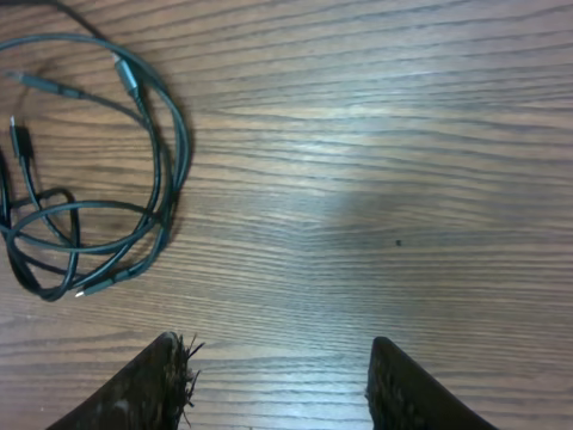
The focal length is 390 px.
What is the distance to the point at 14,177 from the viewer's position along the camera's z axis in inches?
11.57

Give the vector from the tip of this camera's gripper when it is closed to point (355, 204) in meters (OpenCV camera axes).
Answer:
(0.044, -0.041, 0.150)

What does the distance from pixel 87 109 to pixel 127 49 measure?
53 millimetres

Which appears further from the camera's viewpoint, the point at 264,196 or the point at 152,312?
the point at 152,312

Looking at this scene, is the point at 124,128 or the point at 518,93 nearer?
the point at 518,93

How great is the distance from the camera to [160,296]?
0.935 ft

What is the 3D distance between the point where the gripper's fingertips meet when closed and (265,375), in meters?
0.201

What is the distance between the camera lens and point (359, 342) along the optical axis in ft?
0.851

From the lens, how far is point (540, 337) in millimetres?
235

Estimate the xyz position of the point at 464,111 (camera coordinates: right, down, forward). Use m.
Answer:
(0.103, -0.059, 0.222)

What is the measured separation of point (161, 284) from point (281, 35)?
19.0cm

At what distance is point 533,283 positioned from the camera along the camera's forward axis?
9.09 inches

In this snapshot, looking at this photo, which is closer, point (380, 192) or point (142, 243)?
point (380, 192)

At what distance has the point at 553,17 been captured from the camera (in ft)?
0.675

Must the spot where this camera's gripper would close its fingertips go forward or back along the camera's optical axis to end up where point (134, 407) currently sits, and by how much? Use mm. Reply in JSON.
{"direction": "back", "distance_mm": 34}

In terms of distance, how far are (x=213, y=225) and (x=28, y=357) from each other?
0.209 metres

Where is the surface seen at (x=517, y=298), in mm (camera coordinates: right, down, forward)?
(140, 50, 234)

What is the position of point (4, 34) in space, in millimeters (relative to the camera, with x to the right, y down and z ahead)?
(-204, -131, 275)

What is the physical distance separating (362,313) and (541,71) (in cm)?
17.5

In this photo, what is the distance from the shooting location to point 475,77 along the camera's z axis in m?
0.218

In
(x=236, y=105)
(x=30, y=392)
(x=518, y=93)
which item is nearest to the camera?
(x=518, y=93)

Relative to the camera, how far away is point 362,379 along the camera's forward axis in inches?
10.39

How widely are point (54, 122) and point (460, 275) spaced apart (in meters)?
0.298

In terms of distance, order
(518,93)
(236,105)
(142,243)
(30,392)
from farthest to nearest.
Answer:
(30,392)
(142,243)
(236,105)
(518,93)

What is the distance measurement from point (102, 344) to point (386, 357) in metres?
0.287

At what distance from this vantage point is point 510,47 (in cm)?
21.2

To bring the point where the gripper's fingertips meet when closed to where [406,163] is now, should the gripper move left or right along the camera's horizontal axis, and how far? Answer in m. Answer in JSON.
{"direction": "right", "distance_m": 0.073}
